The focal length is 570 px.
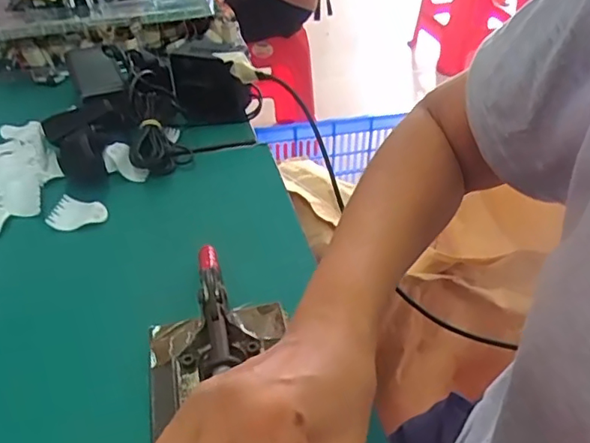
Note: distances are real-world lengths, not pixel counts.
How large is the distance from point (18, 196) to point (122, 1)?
1.248 ft

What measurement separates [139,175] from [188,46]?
16.8cm

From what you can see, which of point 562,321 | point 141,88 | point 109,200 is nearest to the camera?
point 562,321

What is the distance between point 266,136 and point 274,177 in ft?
2.275

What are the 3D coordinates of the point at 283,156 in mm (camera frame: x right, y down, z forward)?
(-28, -155, 1355)

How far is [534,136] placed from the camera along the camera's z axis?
33.2cm

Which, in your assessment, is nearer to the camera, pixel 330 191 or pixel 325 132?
pixel 330 191

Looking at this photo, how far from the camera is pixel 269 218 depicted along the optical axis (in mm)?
616

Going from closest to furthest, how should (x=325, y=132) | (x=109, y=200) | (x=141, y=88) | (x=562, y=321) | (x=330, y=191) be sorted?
(x=562, y=321) → (x=109, y=200) → (x=141, y=88) → (x=330, y=191) → (x=325, y=132)

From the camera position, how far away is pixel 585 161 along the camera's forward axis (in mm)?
287

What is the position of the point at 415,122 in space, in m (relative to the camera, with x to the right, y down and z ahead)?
(0.090, -0.074, 0.417)

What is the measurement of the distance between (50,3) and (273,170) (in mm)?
418

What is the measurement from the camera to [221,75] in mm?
619

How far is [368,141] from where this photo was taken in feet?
4.526

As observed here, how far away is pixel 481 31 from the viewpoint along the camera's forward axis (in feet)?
8.588

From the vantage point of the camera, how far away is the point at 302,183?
723 mm

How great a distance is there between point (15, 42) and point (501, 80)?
23.88 inches

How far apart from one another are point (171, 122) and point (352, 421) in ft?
1.442

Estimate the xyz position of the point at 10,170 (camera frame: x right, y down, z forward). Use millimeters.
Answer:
(-265, -47, 538)

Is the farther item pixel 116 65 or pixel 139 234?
pixel 116 65

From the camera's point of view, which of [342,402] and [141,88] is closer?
[342,402]

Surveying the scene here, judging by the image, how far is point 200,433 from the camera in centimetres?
24.1

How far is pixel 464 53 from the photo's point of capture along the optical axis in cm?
255.5
